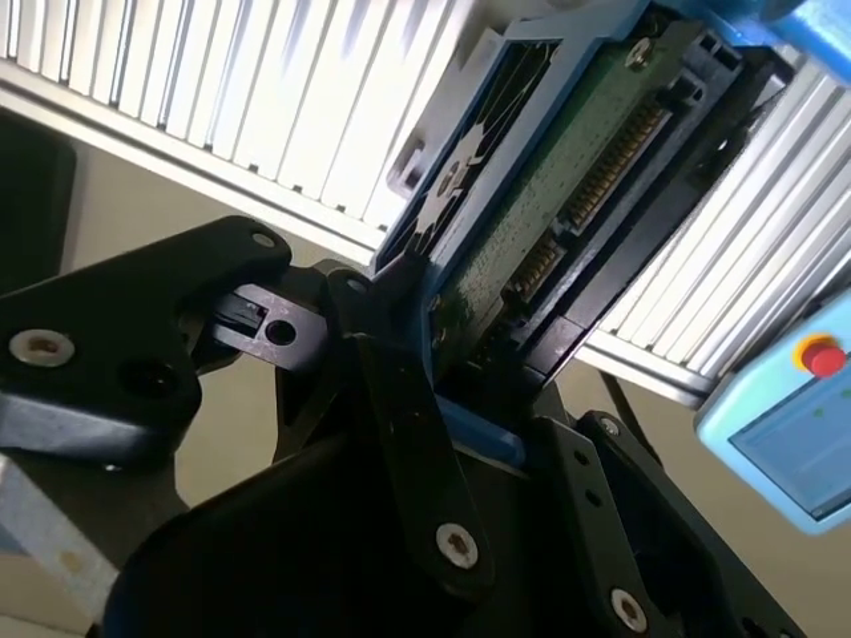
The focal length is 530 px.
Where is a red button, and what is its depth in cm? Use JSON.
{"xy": [822, 358], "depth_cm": 44.3}
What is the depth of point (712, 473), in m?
1.721
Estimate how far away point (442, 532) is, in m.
0.067
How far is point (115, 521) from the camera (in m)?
0.061
